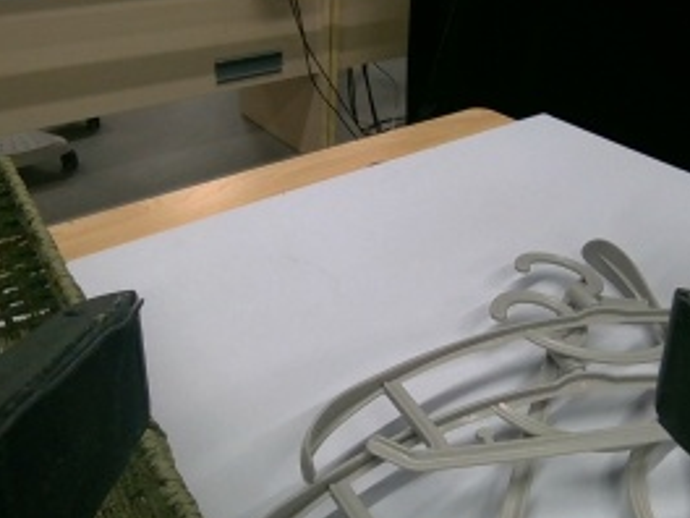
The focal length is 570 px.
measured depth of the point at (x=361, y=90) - 76.2 inches
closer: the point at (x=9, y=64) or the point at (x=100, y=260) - The point at (x=100, y=260)
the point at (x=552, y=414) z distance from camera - 13.3 inches
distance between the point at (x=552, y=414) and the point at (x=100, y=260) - 13.7 inches
